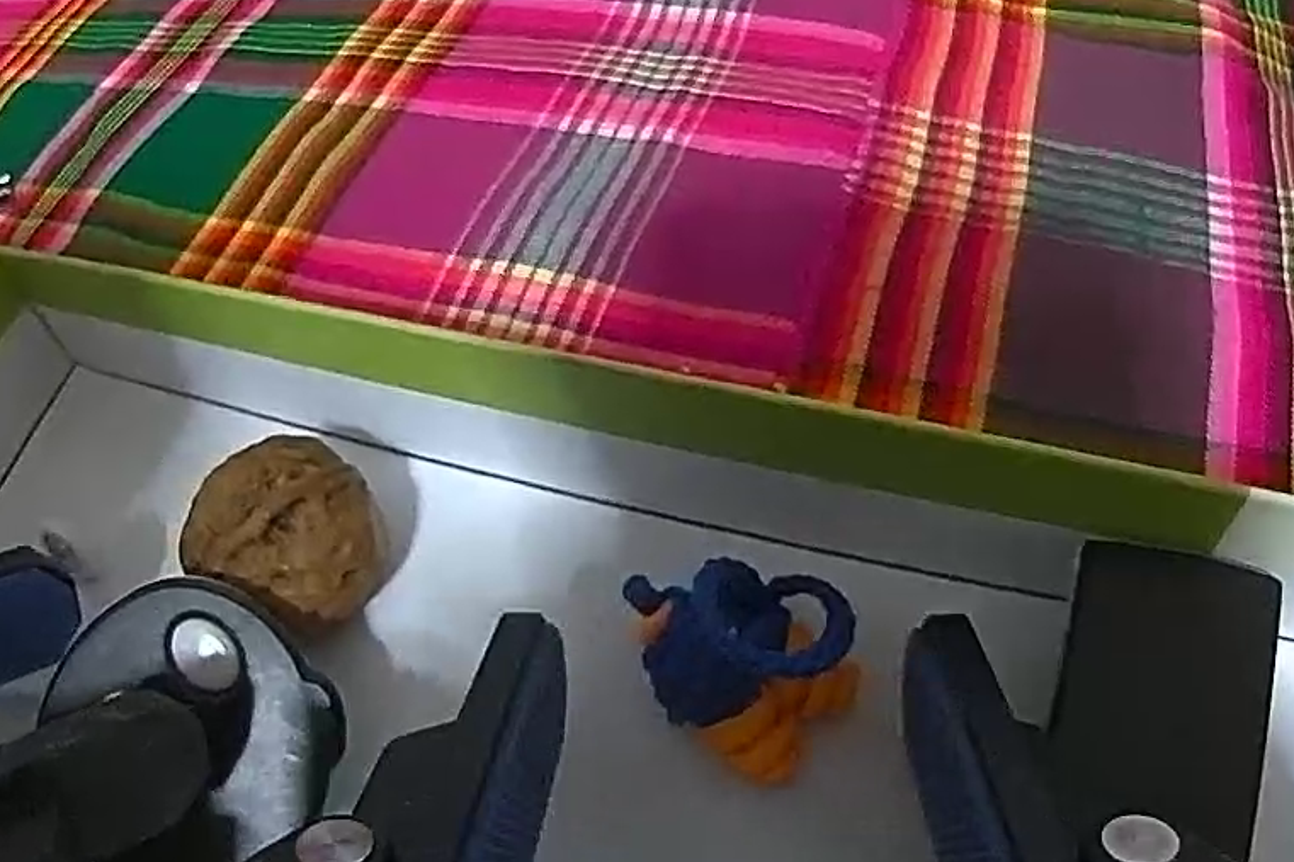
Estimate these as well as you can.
**Dragging the plaid cloth @ 886,80 to the right in the image: toward the centre or away from the centre?
(A) away from the centre (B) toward the centre**
A

**Does a rightward nudge carry the plaid cloth @ 886,80 away from the centre or toward the centre of the image?
(A) toward the centre (B) away from the centre**
B

